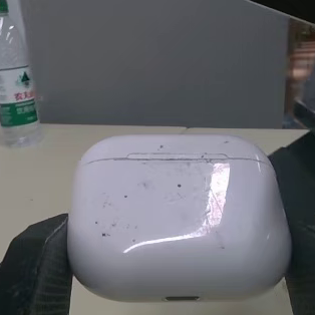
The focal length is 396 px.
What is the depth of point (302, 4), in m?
0.13
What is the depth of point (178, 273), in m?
0.08
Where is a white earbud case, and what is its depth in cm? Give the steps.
Location: (180, 217)
Opposite edges: (68, 218), (286, 218)
Apparent span = 286 - 68 = 218 px
Real span ~ 4.8 cm
Depth = focal length * real span / apparent span = 396 * 4.8 / 218 = 8.7 cm
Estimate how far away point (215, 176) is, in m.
0.09
